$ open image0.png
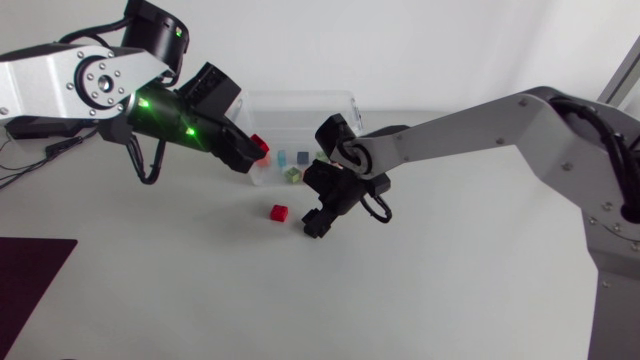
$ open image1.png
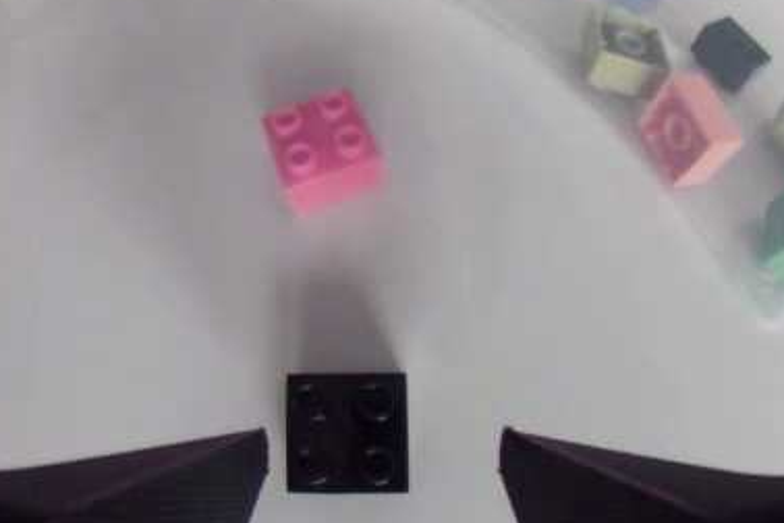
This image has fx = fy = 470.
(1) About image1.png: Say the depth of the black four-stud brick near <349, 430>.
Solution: 116 mm
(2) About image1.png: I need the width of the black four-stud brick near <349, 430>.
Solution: 30 mm
